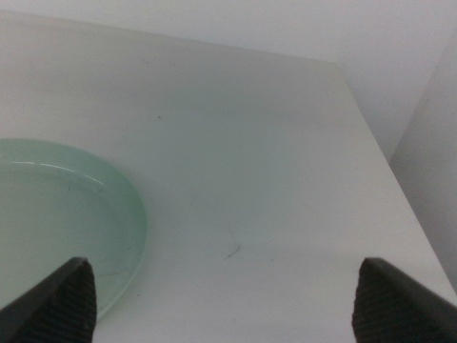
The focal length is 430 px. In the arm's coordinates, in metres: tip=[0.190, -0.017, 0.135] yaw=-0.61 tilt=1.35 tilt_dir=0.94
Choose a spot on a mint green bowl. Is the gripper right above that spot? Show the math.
Mint green bowl: pixel (6, 229)
Spot straight below the gripper: below the picture
Gap right in the picture ≈ -0.127 m
Gap up in the picture ≈ 0.137 m
Picture right, in the arm's axes = (cos(yaw), sin(yaw)) = (cos(-0.61), sin(-0.61)) = (0.820, -0.573)
Picture up, in the arm's axes = (-sin(yaw), cos(yaw)) = (0.573, 0.820)
Move = gap right × picture right + gap up × picture up = -0.127 × (0.820, -0.573) + 0.137 × (0.573, 0.820) = (-0.026, 0.185) m
Goal = tip + move = (0.190, -0.017) + (-0.026, 0.185) = (0.164, 0.168) m
Length of the move = √((-0.026)² + 0.185²) = 0.187 m
Lined up (within 0.02 m)? 0.187 ≥ 0.02, so no
